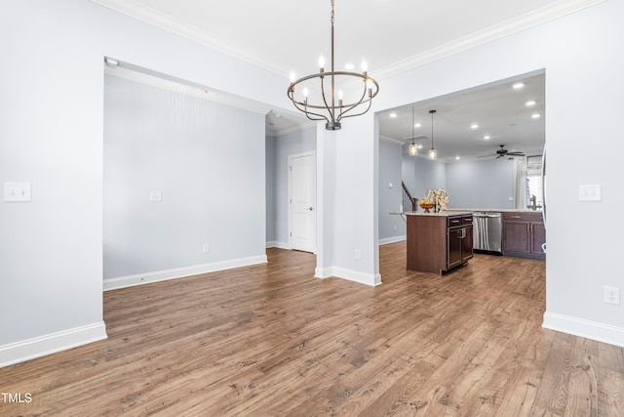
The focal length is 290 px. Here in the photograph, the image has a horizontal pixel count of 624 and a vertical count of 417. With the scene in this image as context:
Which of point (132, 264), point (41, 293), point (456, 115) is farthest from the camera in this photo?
point (456, 115)

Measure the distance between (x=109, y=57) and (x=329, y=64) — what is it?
2.15 meters

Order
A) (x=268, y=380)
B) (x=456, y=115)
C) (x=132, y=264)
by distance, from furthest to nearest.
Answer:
1. (x=456, y=115)
2. (x=132, y=264)
3. (x=268, y=380)

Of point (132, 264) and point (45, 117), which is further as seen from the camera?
point (132, 264)

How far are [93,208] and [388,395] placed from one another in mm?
2439

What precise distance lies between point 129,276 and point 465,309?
13.0 feet

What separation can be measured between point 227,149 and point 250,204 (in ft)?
3.24

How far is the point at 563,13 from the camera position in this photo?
7.85 feet

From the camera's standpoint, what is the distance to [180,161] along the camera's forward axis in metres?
4.23

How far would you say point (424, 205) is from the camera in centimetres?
461

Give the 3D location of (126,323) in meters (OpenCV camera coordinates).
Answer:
(-1.64, 1.01, 2.58)

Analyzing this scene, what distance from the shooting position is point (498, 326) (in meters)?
2.49

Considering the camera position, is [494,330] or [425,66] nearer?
[494,330]

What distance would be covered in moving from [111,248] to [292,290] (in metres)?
2.32

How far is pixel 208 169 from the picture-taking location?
4.52 m

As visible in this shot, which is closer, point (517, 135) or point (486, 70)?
point (486, 70)

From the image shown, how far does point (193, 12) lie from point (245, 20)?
0.44 m

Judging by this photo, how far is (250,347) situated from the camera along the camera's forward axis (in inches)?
84.4

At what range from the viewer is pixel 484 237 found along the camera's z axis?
5832 mm

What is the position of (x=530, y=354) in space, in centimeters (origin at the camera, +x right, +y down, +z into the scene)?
(152, 101, 203)

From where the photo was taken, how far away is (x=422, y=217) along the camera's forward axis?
4418 mm

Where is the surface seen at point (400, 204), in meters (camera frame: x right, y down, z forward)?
(2.47, -0.11, 8.20)

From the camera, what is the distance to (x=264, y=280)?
3.98m
